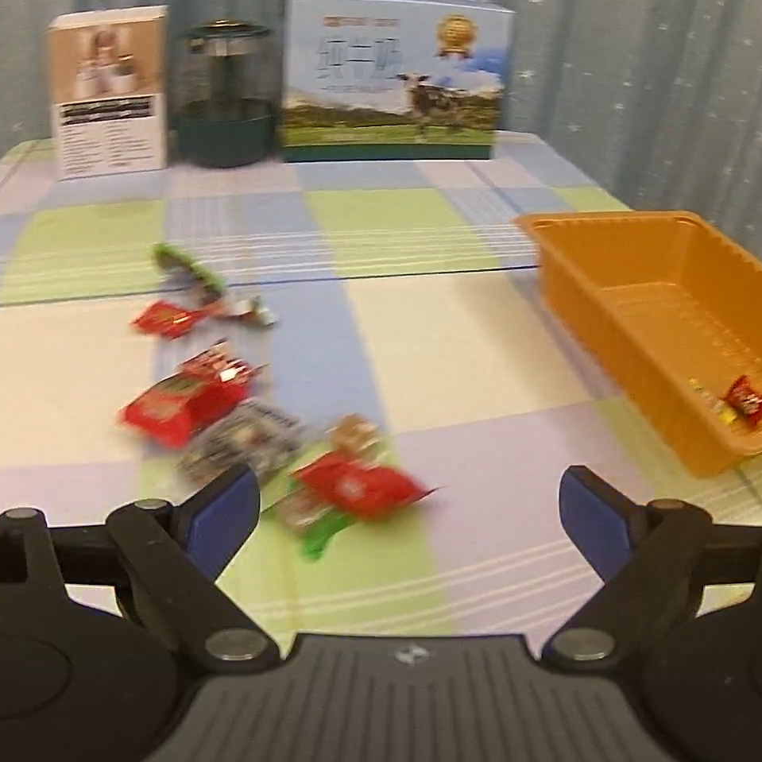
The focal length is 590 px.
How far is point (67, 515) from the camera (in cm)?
27.1
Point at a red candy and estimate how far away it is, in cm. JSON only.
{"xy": [185, 403], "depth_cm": 31.0}
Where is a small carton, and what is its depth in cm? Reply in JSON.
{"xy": [106, 55], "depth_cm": 54.1}
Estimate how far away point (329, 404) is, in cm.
37.0
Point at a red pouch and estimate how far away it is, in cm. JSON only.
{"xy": [361, 489], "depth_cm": 28.7}
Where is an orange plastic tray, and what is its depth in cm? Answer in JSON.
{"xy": [671, 306], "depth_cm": 51.5}
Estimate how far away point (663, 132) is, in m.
1.11
